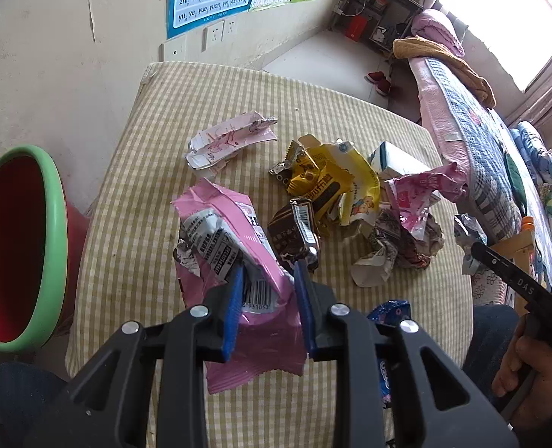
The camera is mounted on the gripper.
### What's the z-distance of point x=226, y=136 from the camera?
20.4 centimetres

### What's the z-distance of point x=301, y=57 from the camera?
116.7 centimetres

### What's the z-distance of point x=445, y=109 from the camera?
50.5 centimetres

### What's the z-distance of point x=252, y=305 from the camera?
11.2 centimetres

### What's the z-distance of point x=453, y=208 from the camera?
33.1 centimetres

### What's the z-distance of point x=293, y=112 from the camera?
29.3 centimetres

